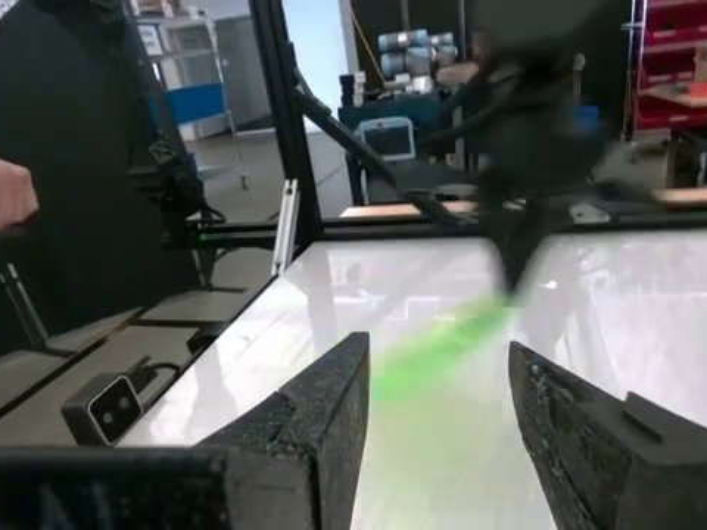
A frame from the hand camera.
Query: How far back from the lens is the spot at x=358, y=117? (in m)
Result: 2.52
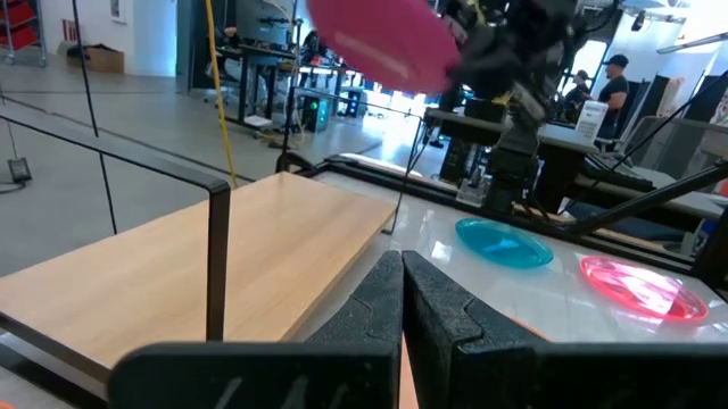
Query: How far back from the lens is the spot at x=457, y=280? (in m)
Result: 0.50
